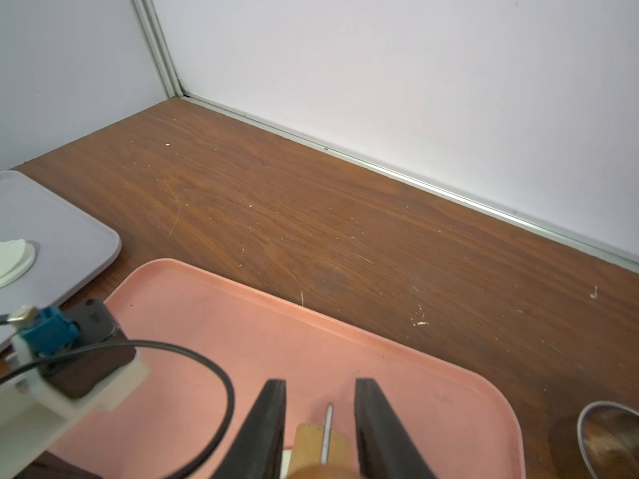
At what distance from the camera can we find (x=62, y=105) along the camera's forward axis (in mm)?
486

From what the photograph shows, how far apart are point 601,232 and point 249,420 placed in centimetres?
46.3

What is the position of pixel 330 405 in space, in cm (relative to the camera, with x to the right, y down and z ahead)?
(0.8, 13.0, 22.2)

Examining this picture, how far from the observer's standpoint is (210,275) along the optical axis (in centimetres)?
29.0

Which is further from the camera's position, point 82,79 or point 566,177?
point 82,79

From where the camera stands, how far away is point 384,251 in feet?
1.102

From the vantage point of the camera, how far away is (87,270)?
0.972ft

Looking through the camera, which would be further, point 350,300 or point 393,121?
point 393,121

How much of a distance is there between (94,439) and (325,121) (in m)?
0.485

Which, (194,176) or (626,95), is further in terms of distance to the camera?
(194,176)

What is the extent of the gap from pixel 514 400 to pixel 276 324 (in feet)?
0.708

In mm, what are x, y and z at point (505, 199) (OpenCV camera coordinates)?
(259, -52, 391)

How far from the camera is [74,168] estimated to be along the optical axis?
0.441 meters

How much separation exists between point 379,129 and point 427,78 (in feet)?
0.309

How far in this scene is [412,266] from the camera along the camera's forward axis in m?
0.321

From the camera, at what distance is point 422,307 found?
287mm

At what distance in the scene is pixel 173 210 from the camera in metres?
0.376

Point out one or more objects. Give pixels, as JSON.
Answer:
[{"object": "roller", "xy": [320, 445]}]
